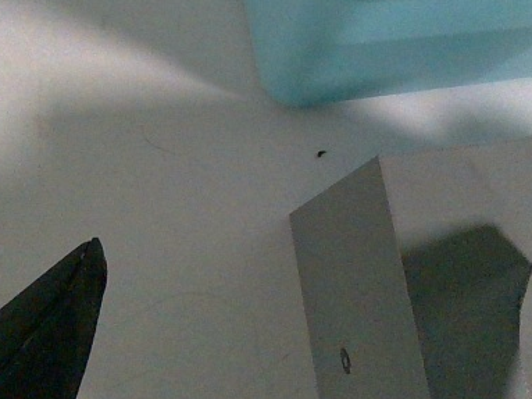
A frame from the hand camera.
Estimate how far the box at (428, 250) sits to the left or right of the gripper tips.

0.8 inches right

